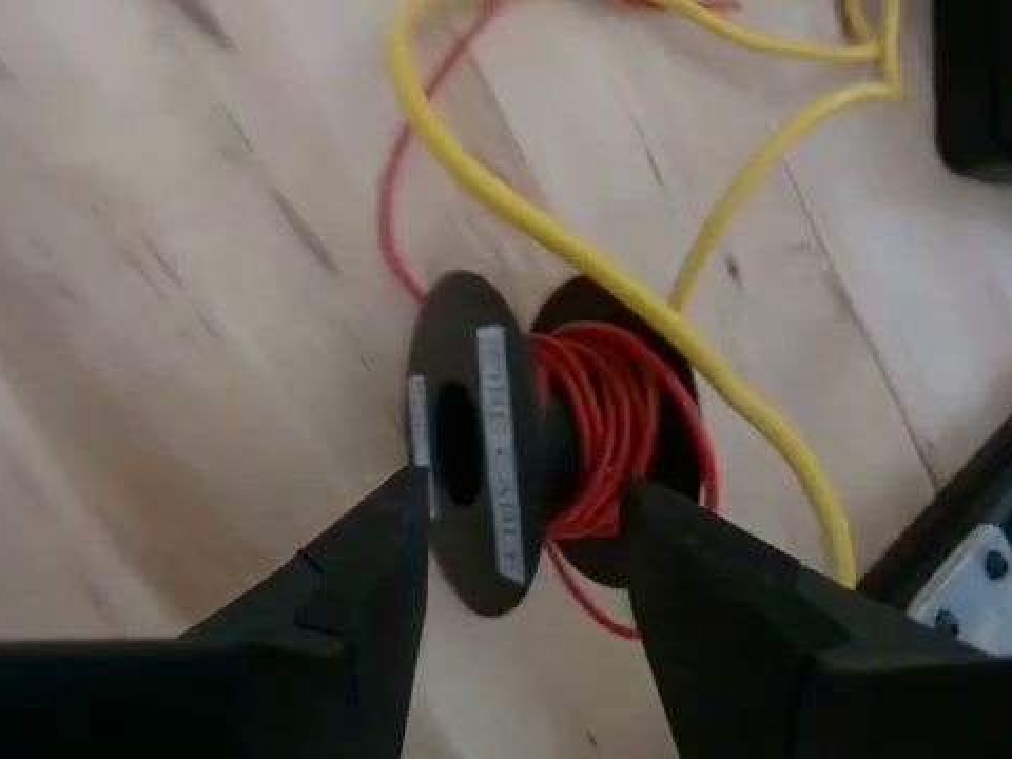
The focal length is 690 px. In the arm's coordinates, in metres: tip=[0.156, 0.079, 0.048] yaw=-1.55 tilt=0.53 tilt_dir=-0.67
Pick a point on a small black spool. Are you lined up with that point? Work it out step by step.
Small black spool: at (500, 471)
Going straight down, the gripper lands at: (499, 489)
Offset right in the image ≈ 0.001 m
Offset up in the image ≈ 0.003 m
Image right, in the arm's axes = (cos(yaw), sin(yaw)) = (cos(-1.55), sin(-1.55)) = (0.021, -1.000)
Image up, in the arm's axes = (-sin(yaw), cos(yaw)) = (1.000, 0.021)
Move = offset right × image right + offset up × image up = 0.001 × (0.021, -1.000) + 0.003 × (1.000, 0.021) = (0.003, -0.001) m
Goal = tip + move = (0.156, 0.079) + (0.003, -0.001) = (0.159, 0.078) m
Length of the move = √(0.003² + (-0.001)²) = 0.003 m
Lined up (within 0.02 m)? 0.003 < 0.02, so yes
